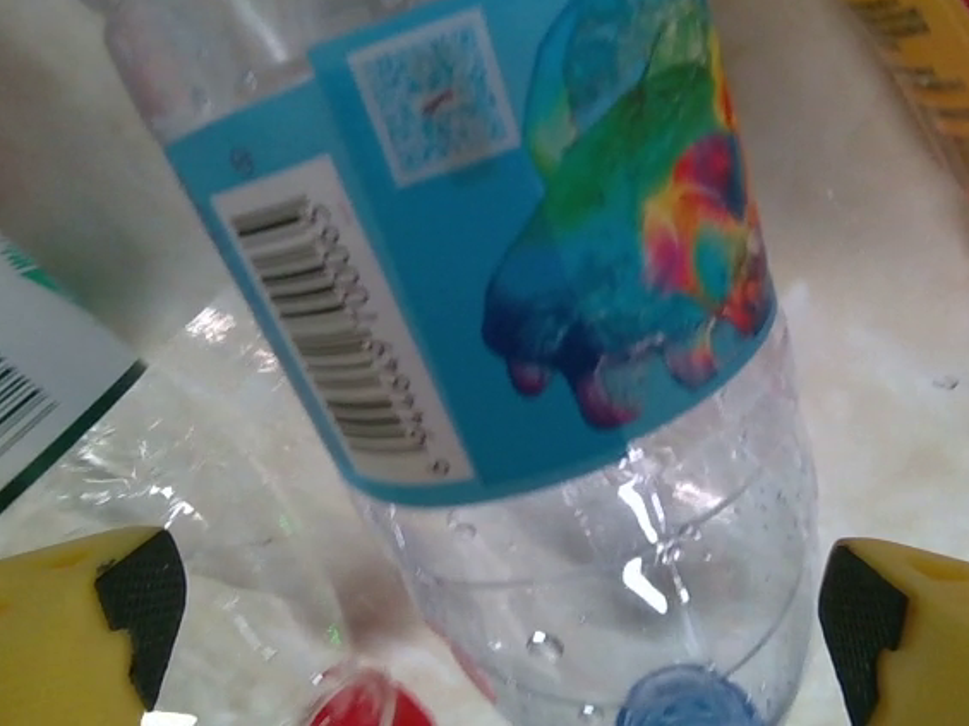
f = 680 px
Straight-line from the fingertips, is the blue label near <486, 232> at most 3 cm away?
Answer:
Nope.
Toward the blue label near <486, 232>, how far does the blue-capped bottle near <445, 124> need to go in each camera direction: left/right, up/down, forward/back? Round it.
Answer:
Right 0 cm, down 1 cm, forward 0 cm.
